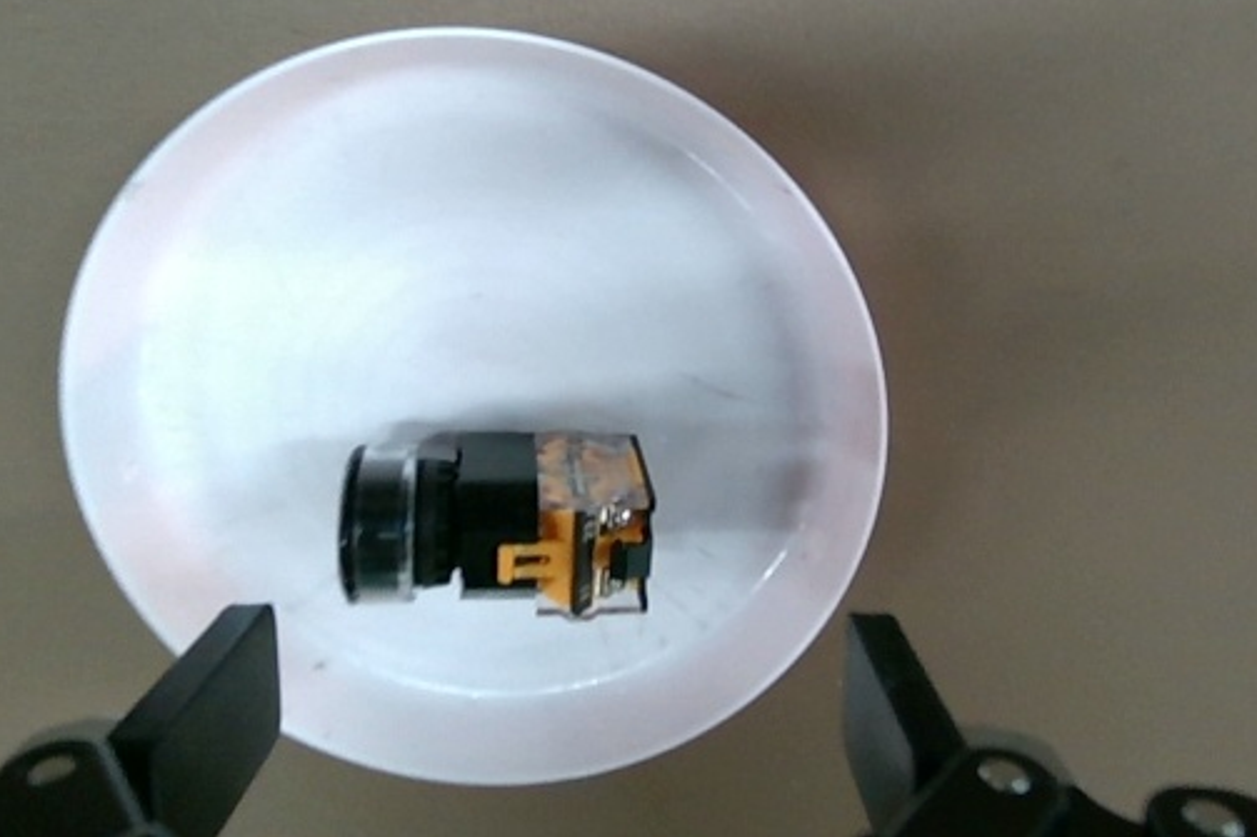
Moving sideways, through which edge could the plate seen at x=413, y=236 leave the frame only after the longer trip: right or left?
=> right
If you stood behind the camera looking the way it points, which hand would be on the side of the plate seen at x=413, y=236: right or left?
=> left
